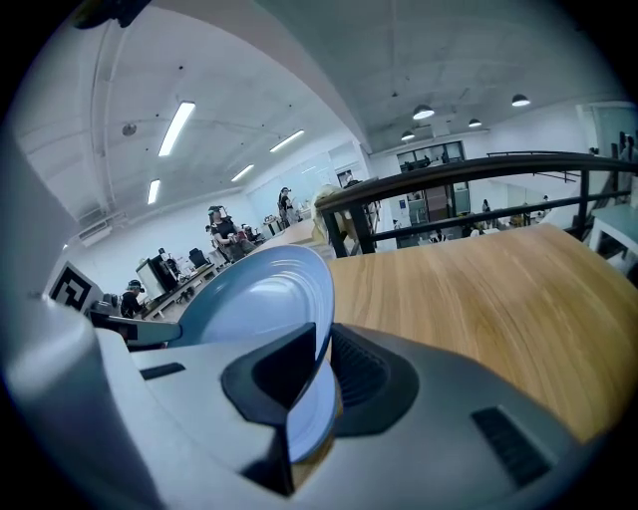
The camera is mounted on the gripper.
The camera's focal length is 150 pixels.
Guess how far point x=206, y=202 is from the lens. Point x=206, y=202 sits 15 feet from the camera.
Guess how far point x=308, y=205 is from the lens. Point x=308, y=205 sits 15 feet from the camera.
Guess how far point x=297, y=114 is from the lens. Point x=297, y=114 sits 12 feet from the camera.
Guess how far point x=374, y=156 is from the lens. Point x=374, y=156 sits 17 feet from the camera.
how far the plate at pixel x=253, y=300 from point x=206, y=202 The Euclidean distance from the plate at pixel x=253, y=300 to point x=206, y=202 measures 21 feet.
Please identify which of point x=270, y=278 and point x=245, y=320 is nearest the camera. In this photo, of point x=270, y=278 and point x=245, y=320, the one closer to the camera is point x=245, y=320.
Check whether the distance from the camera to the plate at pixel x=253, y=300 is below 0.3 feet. No.
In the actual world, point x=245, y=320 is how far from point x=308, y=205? In the real scene, point x=245, y=320 and point x=308, y=205 are separated by 15 feet, point to point.
